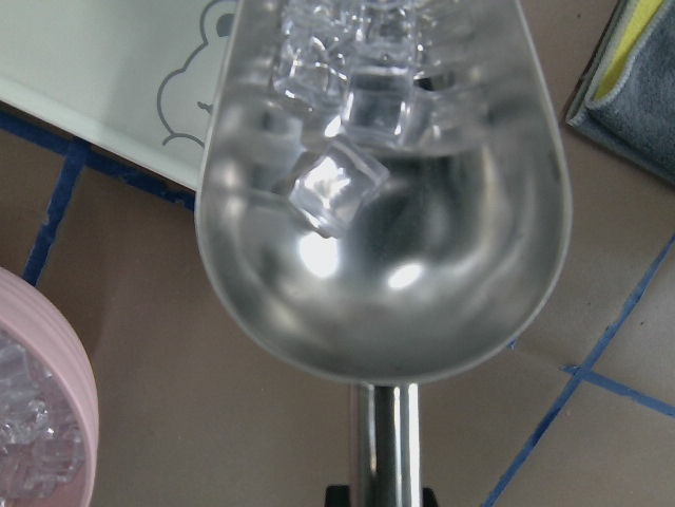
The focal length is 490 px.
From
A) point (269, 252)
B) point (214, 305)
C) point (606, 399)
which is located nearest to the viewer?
point (269, 252)

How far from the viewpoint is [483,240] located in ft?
0.461

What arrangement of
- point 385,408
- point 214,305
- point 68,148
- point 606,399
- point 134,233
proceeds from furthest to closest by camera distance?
point 606,399, point 214,305, point 134,233, point 68,148, point 385,408

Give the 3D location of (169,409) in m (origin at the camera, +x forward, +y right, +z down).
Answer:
(0.339, -0.118, 0.109)

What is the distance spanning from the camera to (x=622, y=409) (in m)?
0.415

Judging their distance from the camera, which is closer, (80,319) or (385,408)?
(385,408)

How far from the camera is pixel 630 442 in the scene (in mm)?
430

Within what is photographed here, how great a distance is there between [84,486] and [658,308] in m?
0.413

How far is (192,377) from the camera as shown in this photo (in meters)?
0.334

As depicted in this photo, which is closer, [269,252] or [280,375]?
[269,252]

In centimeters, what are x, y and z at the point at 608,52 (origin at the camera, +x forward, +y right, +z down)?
(30.2, 16.7, -12.4)

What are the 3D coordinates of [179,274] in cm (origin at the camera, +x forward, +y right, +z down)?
(30.8, -10.0, 1.4)

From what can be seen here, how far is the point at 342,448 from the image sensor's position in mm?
376

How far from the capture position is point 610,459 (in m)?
0.434

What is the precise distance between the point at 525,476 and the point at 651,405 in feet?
0.409

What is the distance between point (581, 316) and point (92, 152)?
0.357 meters

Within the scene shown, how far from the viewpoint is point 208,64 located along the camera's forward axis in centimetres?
27.1

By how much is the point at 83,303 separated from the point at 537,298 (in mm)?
263

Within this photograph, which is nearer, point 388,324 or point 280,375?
point 388,324

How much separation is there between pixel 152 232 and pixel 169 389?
0.368ft

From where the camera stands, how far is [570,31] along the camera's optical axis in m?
0.301

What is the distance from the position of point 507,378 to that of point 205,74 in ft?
1.009

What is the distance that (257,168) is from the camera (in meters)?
0.140
